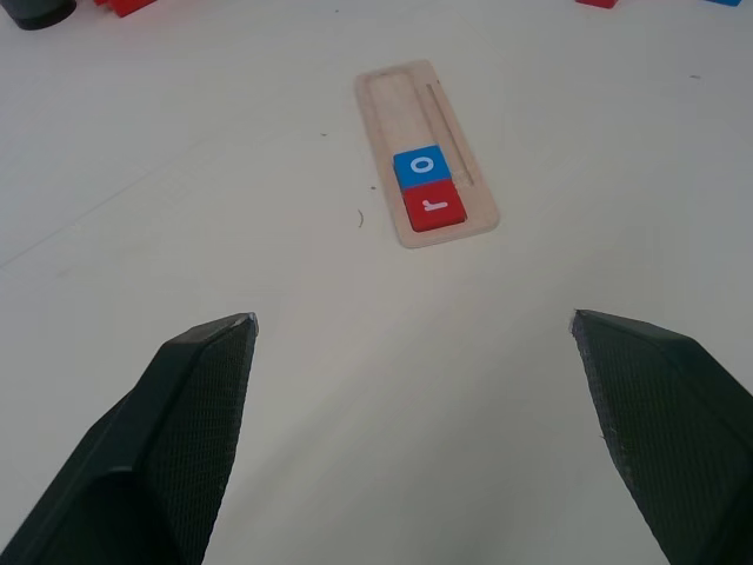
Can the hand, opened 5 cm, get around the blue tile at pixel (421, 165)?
yes

